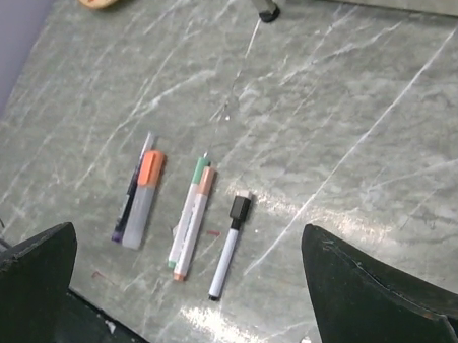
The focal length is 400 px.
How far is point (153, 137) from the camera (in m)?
0.501
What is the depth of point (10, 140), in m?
0.704
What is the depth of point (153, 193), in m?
0.473
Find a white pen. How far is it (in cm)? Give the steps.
Pixel: (241, 205)
Edges: (215, 300), (245, 190)
Size in pixels = √((245 − 215)² + (300 − 190)²) = 114 px
Actual size ≈ 11.0 cm
Depth = focal length × actual size / size in pixels = 400 × 11.0 / 114 = 38.6 cm
